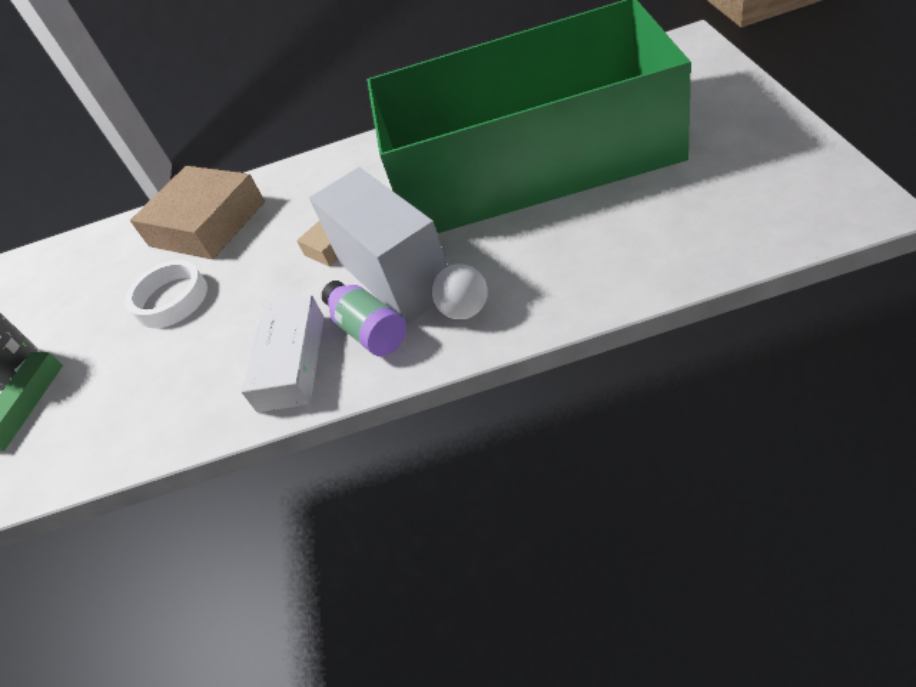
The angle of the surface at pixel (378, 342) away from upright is 0°.
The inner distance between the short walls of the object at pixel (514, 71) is 13in.
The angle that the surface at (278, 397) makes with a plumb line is 0°.
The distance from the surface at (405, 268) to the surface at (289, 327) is 5in.
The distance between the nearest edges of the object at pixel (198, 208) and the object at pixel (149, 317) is 1in.
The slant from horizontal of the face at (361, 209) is 0°.
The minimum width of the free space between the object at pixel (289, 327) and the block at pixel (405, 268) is 2in.
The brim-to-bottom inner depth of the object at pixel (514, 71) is 5in.
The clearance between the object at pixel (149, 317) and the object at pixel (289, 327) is 5in.
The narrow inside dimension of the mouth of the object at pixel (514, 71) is 7in.
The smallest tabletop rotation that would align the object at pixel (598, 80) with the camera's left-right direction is 10°.
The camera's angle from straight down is 43°.
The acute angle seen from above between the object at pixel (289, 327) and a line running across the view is 89°.
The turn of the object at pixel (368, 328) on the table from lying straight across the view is 48°.
